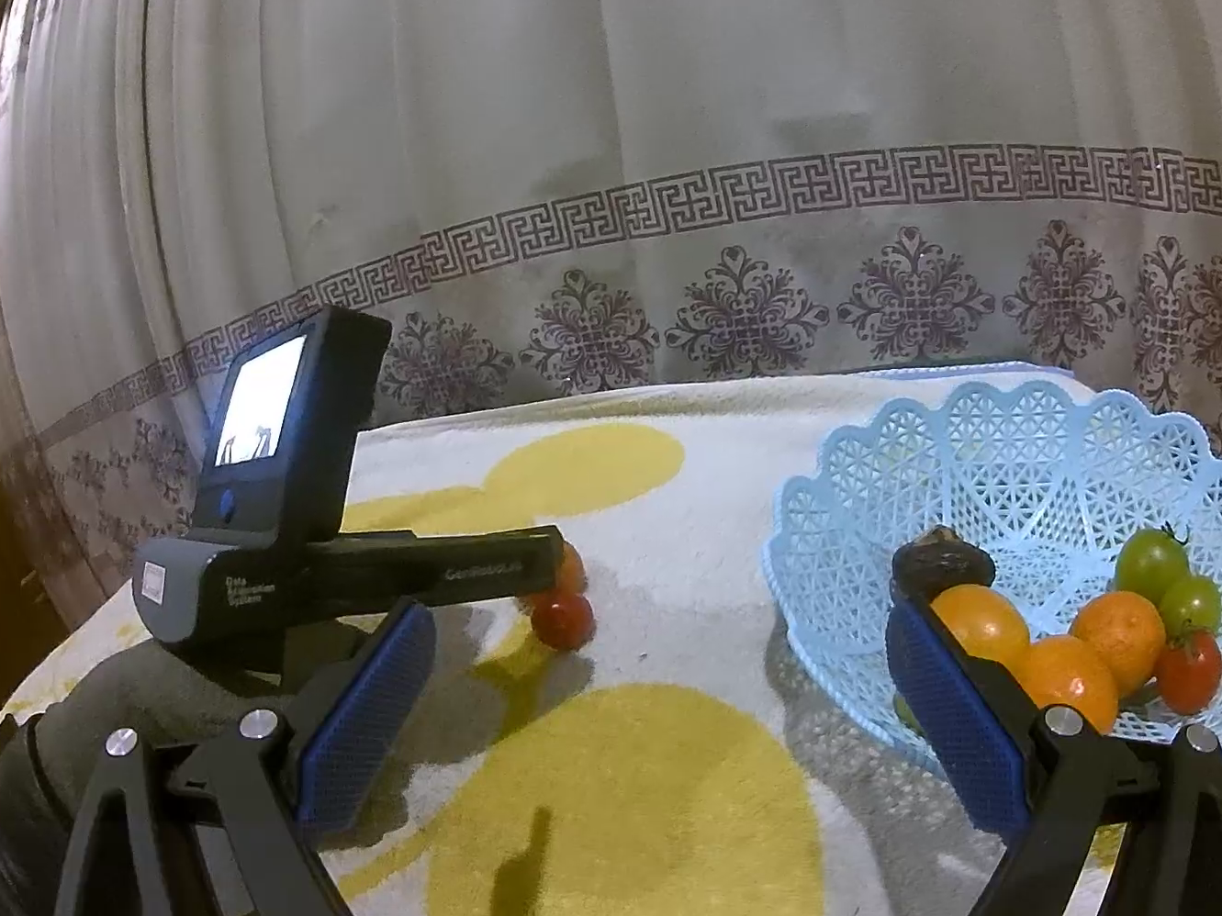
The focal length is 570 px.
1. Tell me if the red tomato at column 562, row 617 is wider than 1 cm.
yep
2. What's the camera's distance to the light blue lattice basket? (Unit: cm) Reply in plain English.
I'd estimate 22.4 cm.
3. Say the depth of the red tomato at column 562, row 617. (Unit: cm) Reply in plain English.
23.3 cm.
